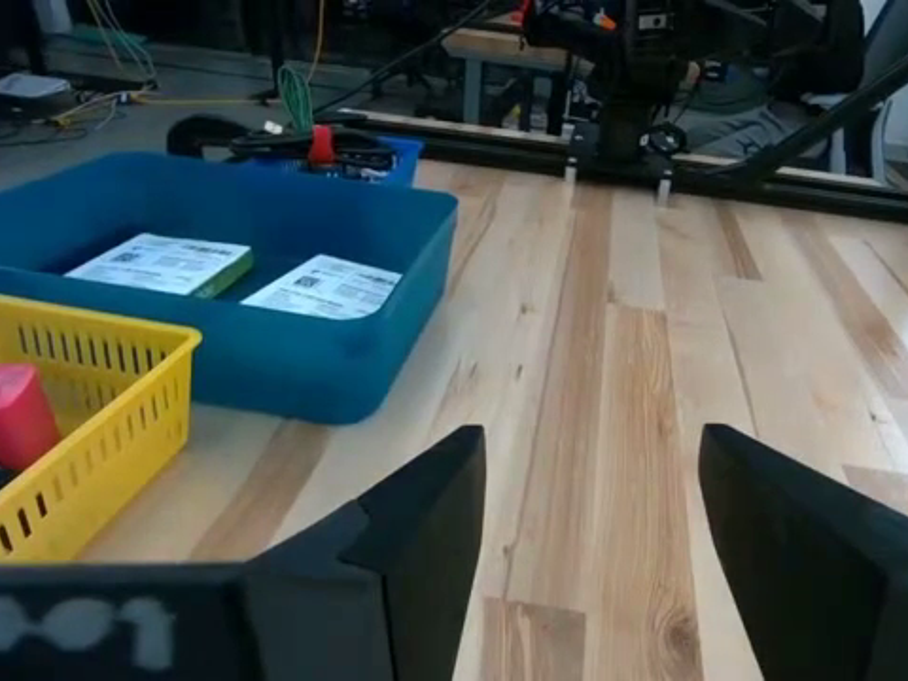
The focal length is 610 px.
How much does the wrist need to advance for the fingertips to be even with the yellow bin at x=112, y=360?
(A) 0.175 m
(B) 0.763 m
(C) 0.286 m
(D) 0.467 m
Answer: A
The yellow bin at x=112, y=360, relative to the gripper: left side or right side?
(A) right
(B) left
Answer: B
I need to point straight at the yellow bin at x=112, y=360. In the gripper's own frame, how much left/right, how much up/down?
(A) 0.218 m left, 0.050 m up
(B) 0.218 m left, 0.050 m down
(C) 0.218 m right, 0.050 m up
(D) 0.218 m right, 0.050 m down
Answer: B
